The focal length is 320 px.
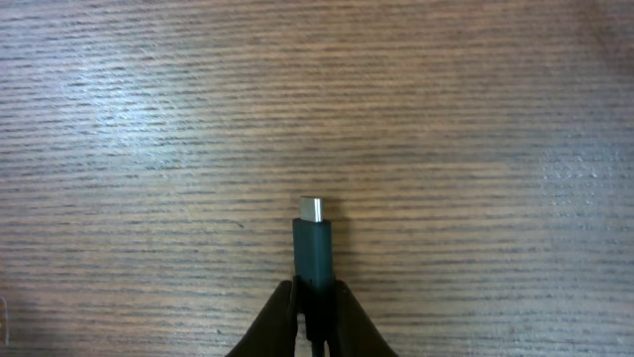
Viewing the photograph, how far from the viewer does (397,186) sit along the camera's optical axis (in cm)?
9.1

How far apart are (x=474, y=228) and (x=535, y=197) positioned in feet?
0.06

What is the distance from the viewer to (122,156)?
9.6 centimetres

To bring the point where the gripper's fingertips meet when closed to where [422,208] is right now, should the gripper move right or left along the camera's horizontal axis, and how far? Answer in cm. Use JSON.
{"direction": "right", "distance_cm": 3.1}

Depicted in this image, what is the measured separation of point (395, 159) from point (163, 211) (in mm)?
71

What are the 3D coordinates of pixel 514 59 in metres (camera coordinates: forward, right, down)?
(0.084, 0.053, -0.031)

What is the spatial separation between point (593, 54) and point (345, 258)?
0.09 metres

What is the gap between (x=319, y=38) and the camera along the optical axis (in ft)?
0.29

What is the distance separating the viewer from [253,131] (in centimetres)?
9.2

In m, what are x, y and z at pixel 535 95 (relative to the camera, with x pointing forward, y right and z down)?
(0.084, 0.059, -0.022)

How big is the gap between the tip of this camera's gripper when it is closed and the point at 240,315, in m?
0.03

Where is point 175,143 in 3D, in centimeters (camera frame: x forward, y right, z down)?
(9.5, -4.1, -1.0)

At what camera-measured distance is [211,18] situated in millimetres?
89

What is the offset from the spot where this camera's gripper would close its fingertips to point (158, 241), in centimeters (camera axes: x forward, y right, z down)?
(0.4, -4.8, -1.5)

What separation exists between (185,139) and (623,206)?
123 mm

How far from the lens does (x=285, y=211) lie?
0.309ft

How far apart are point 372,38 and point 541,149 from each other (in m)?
0.06

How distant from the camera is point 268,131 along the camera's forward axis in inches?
3.61

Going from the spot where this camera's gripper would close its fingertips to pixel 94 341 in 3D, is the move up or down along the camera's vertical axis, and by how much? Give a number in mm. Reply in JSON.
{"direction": "down", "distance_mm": 19}

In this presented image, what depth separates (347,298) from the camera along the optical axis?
78 mm

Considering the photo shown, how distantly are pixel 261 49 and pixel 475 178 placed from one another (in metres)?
0.07

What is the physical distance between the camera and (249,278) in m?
0.10
